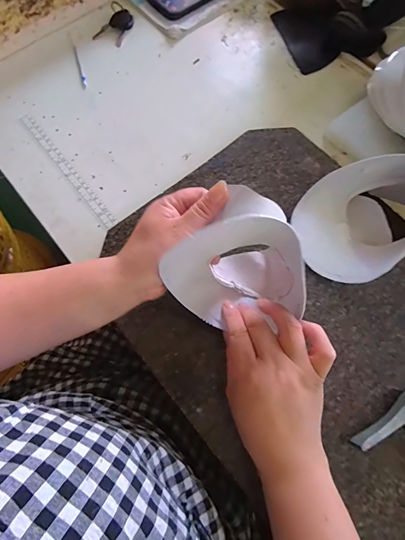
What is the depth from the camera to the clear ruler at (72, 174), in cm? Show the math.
Edge pixels: (27, 115), (111, 228)
True size across the line of sight: about 19.4 cm
Size in pixels = sqrt((111 - 27)^2 + (228 - 115)^2) = 141 px
Focal length: about 330 px
Depth = focal length * true size / size in pixels = 330 * 19.4 / 141 = 45.4 cm
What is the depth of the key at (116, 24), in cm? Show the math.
Edge pixels: (116, 1), (94, 40)
True size across the line of sight: about 7.3 cm
Size in pixels = sqrt((116 - 94)^2 + (40 - 1)^2) = 45 px
Depth = focal length * true size / size in pixels = 330 * 7.3 / 45 = 53.5 cm
